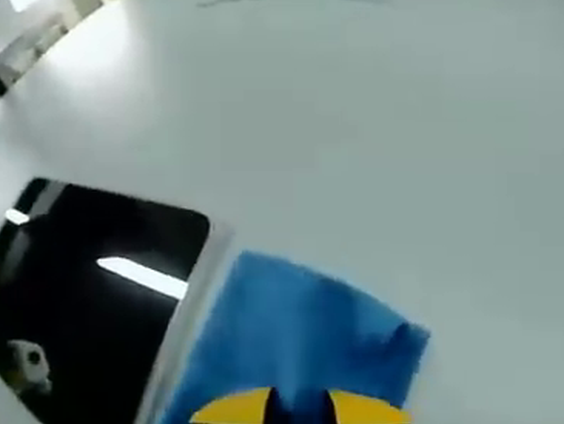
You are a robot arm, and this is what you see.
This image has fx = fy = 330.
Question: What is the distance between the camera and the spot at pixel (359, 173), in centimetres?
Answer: Around 18.7 centimetres

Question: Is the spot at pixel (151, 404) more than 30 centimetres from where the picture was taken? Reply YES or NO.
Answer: NO

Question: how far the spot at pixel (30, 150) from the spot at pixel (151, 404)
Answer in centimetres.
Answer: Around 33.3 centimetres

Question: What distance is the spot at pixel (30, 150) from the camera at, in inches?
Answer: Around 11.6 inches

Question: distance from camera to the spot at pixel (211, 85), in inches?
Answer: Around 10.5 inches

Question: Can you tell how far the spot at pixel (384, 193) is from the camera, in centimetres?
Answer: Around 17.6 centimetres

